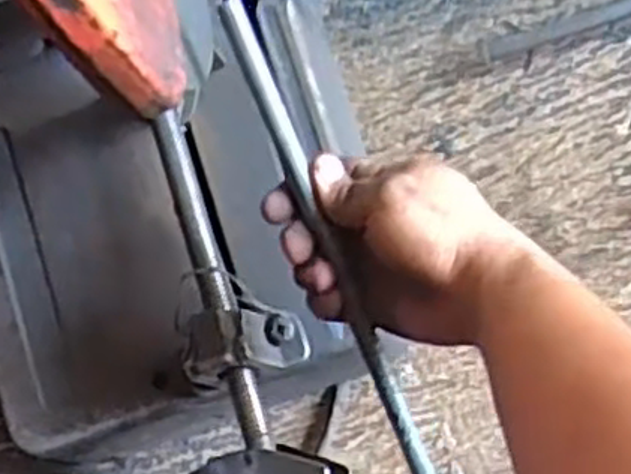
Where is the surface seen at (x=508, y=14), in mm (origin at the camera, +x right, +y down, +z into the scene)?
(134, -152, 681)

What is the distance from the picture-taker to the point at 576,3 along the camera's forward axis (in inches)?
26.44

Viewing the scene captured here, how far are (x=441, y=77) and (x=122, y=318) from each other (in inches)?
10.55

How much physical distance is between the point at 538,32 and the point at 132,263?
0.311 meters

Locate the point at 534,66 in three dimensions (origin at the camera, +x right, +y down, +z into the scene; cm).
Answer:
(15.1, -11.6, 67.0)

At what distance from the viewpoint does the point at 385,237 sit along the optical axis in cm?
44.9

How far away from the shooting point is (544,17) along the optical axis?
0.675 m

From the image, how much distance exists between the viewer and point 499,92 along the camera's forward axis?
672 millimetres

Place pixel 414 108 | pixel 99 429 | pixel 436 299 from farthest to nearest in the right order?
pixel 414 108
pixel 99 429
pixel 436 299

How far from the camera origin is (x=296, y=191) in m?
0.486

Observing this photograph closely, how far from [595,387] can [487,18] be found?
409 mm

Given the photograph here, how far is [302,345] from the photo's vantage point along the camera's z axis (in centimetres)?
58.9

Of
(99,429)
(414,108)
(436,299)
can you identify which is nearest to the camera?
(436,299)

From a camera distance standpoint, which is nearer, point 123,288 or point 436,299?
point 436,299

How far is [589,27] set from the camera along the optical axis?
2.189 ft

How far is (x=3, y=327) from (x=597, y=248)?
15.08 inches

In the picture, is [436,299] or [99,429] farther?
[99,429]

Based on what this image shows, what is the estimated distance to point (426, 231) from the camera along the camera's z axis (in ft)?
1.446

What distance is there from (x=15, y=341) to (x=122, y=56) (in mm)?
338

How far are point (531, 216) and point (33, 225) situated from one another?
320 mm

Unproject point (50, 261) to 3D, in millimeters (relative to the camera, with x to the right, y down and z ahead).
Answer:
(-164, 18, 649)

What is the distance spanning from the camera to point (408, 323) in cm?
47.3
